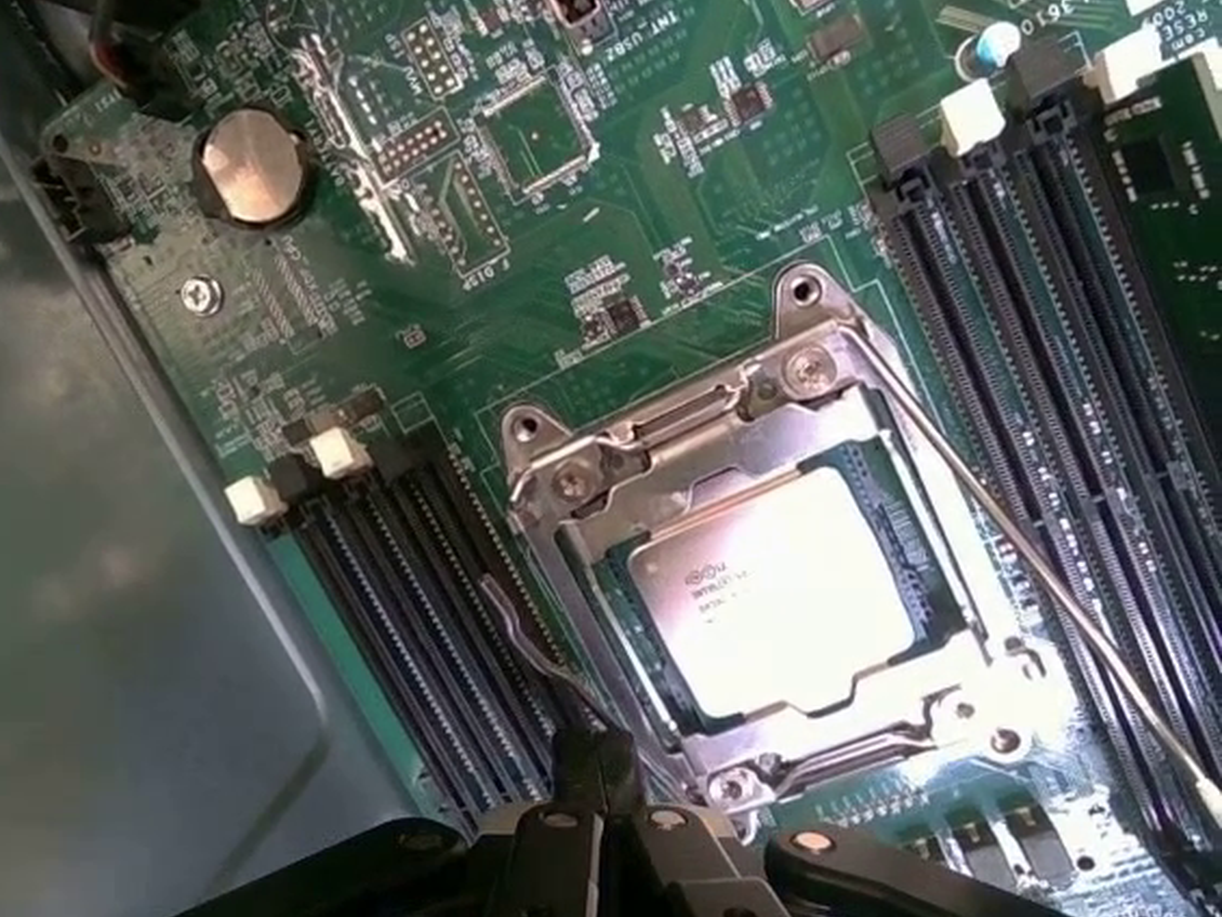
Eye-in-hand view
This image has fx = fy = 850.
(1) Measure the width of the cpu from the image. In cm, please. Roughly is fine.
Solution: Width-wise, the cpu comes in at 4 centimeters.
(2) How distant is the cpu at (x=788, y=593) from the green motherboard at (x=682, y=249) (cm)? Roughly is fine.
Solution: Straight-line distance, the green motherboard to the cpu: 7 centimeters.
